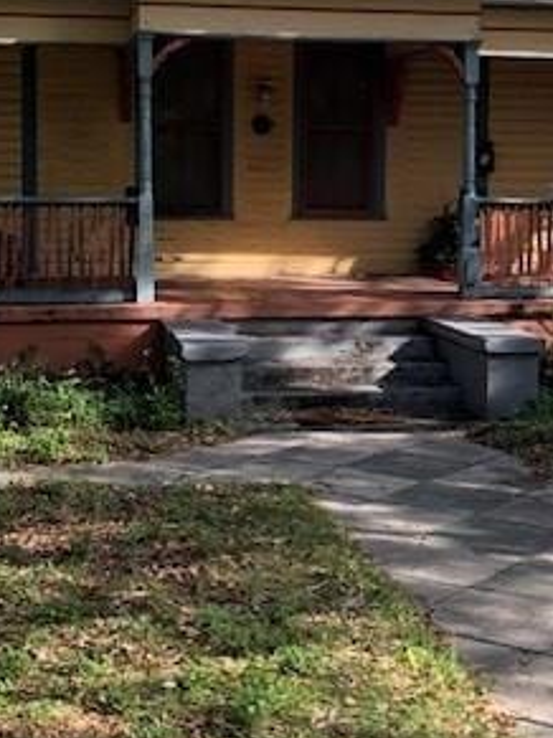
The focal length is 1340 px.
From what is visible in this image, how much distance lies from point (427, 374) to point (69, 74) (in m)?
4.84

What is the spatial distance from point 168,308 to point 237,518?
424cm

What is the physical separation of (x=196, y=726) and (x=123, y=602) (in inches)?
50.3

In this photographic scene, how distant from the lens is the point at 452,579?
20.0ft

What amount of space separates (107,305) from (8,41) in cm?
261

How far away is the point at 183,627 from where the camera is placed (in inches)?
204

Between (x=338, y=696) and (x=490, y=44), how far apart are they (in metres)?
9.09

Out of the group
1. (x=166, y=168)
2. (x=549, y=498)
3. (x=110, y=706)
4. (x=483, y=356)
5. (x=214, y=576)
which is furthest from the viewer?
(x=166, y=168)

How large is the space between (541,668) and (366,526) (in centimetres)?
205

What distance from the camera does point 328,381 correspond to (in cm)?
1082

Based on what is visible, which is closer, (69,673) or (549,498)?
(69,673)

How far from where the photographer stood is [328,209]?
1366 centimetres

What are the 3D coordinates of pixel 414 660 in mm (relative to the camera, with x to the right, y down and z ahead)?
(490, 1023, 4912)

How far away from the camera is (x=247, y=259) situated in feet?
44.3

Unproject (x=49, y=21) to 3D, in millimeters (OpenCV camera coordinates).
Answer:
(-2002, -3048, 11489)

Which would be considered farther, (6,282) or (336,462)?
(6,282)

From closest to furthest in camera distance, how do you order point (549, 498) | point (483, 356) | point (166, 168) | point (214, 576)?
1. point (214, 576)
2. point (549, 498)
3. point (483, 356)
4. point (166, 168)

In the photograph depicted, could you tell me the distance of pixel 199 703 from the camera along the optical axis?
4429 mm

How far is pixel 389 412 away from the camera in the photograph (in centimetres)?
1049

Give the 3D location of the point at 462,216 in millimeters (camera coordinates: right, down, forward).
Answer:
(1604, -1307, 11433)

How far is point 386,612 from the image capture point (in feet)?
17.9

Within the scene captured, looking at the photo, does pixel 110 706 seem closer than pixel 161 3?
Yes

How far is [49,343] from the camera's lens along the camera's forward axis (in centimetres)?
1073
